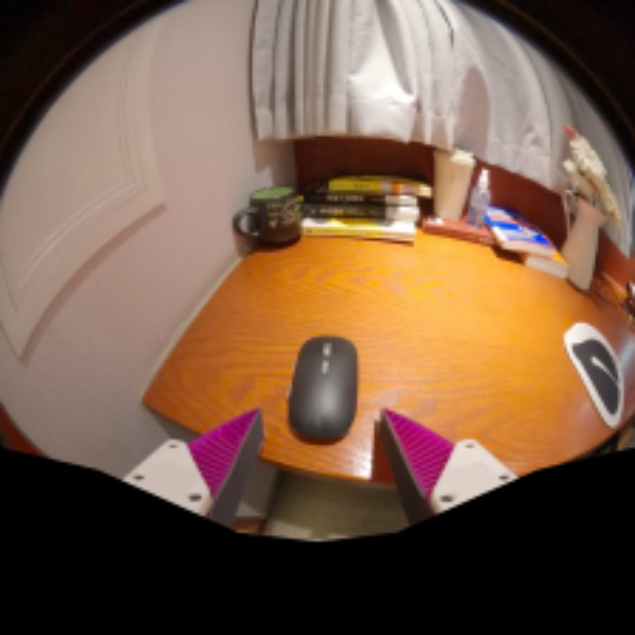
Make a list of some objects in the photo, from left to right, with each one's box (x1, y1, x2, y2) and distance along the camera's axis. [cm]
1. dark mug: [232, 187, 303, 244]; 37.4 cm
2. black computer mouse: [289, 335, 357, 442]; 20.3 cm
3. book: [300, 204, 420, 221]; 45.9 cm
4. book: [303, 218, 417, 244]; 42.8 cm
5. book: [303, 190, 420, 207]; 45.4 cm
6. book: [329, 176, 431, 198]; 42.5 cm
7. book: [422, 215, 496, 247]; 43.3 cm
8. white cup: [434, 150, 476, 221]; 36.6 cm
9. clear spray bottle: [468, 170, 490, 230]; 37.3 cm

